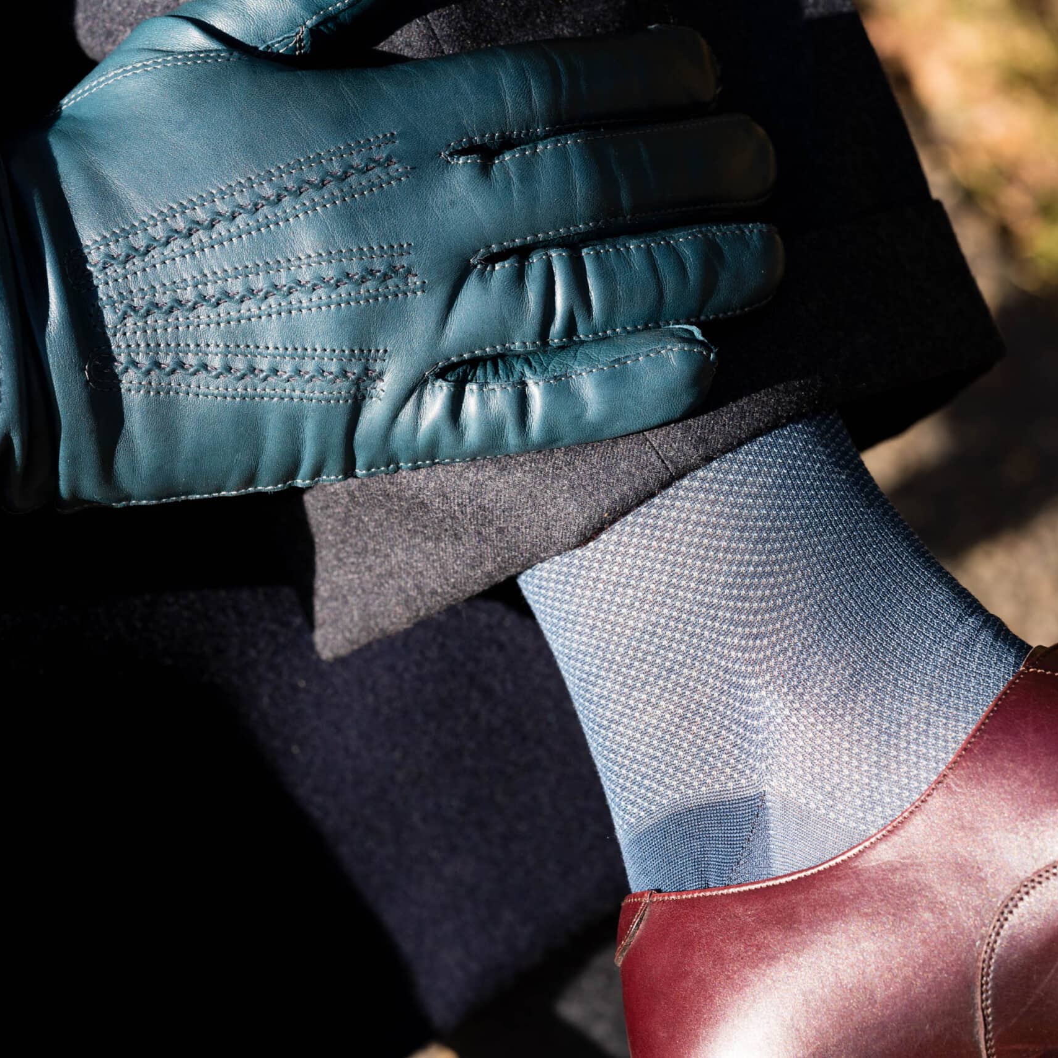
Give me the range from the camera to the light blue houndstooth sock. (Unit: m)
Around 0.449 m.
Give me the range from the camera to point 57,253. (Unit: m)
Around 0.404 m.
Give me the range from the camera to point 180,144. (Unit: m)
Around 0.415 m.
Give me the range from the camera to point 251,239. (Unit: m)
Around 0.415 m.
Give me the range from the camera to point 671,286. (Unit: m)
Around 0.446 m.
